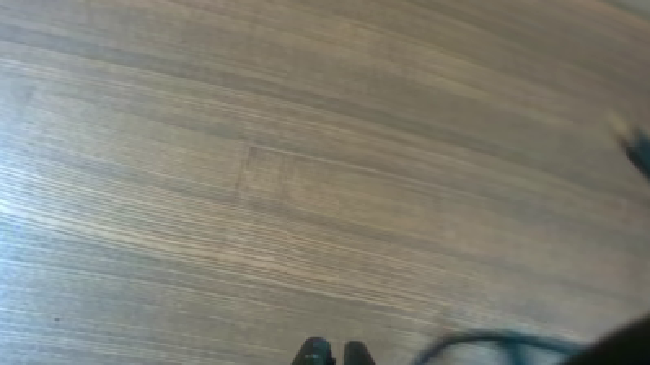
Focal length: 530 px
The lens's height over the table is 39.6 cm.
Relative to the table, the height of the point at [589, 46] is 0.0 cm.
